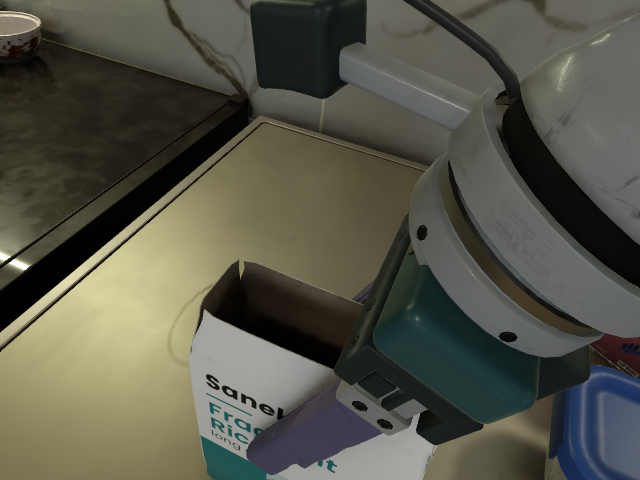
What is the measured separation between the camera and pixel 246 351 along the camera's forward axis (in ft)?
0.603

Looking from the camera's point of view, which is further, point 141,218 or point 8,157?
point 8,157

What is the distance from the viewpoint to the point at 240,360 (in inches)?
7.38

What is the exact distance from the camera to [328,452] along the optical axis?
167mm

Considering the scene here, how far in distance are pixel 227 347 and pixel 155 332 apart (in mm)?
224

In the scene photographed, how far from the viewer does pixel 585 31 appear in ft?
1.593

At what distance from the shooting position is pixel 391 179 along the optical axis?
0.590 meters

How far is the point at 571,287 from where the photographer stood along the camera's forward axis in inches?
3.53

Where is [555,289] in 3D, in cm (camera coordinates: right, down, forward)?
(4.7, 1.0, 9.2)

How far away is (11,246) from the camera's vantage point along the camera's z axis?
436 mm

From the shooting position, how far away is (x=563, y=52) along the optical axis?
0.091m

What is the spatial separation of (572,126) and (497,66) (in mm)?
29

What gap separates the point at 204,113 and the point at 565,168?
25.19 inches

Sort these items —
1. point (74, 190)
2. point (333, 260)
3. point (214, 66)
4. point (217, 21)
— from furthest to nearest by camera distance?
point (214, 66), point (217, 21), point (74, 190), point (333, 260)

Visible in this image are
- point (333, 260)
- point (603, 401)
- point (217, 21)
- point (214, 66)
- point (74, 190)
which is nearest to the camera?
point (603, 401)

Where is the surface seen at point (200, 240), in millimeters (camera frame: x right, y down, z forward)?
(-124, 1, 471)

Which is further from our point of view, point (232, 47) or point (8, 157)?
point (232, 47)

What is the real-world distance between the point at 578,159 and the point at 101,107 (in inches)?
27.15

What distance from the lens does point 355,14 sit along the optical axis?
11.8 cm

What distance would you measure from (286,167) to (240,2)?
240mm

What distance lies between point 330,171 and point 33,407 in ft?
1.315

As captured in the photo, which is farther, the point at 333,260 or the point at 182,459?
the point at 333,260

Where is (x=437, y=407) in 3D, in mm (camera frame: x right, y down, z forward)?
(31, 45, 121)
